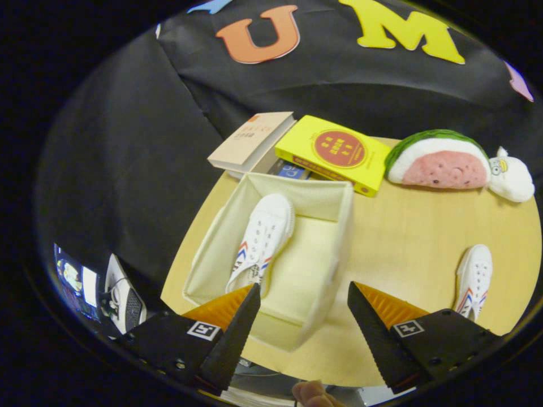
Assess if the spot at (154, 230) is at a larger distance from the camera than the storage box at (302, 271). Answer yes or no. Yes.
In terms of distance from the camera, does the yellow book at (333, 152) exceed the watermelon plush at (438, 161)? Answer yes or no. Yes.
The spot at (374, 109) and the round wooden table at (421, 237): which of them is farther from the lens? The more distant is the spot at (374, 109).
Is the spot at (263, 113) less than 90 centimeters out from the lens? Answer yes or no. Yes.
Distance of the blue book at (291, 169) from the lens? 46.3 centimeters, roughly.
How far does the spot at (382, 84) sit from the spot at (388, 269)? Roughly 60.4 centimeters in a straight line.
